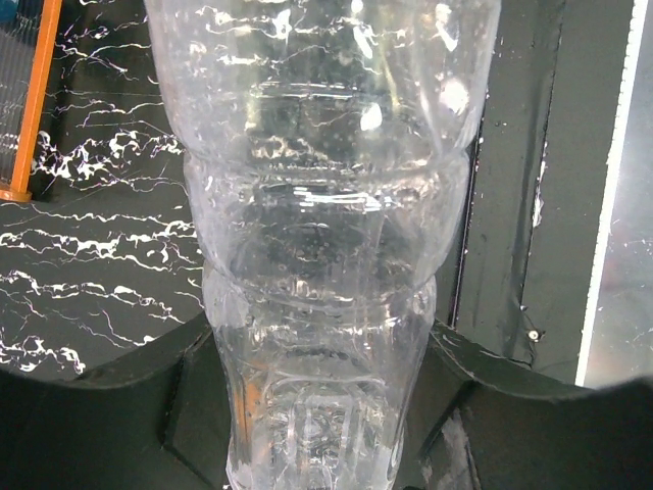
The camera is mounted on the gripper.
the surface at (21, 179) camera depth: 498 mm
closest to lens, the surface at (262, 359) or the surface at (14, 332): The surface at (262, 359)
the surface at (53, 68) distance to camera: 506 mm
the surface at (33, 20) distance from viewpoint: 505 mm
